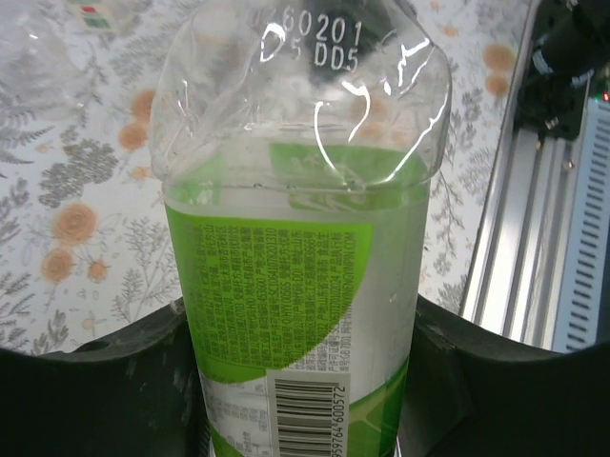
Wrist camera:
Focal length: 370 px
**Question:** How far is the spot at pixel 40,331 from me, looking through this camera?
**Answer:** It's about 331 mm away.

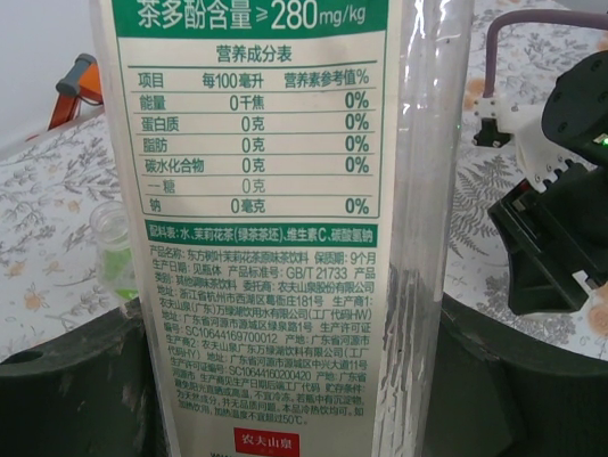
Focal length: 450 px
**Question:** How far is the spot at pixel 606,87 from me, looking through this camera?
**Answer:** It's about 247 mm away.

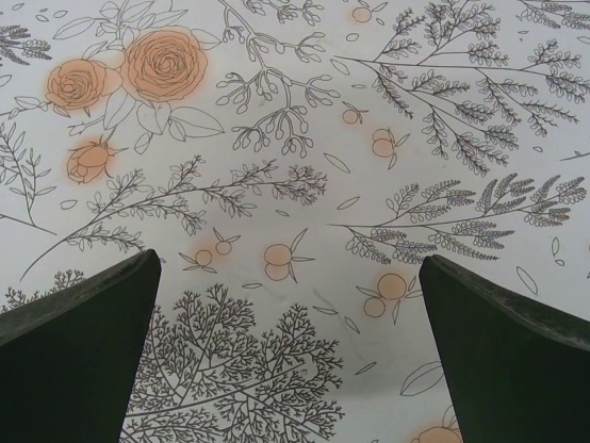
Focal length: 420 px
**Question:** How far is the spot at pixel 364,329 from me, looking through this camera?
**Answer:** It's about 166 mm away.

